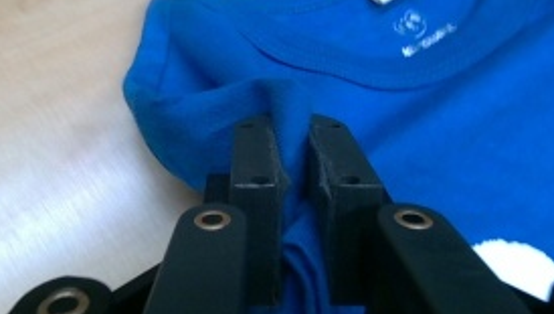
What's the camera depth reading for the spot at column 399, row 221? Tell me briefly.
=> About 7.2 cm.
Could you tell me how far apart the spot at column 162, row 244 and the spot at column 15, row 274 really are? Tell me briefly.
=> Looks like 3.9 cm.
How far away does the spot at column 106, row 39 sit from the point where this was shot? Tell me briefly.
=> Approximately 14.4 cm.
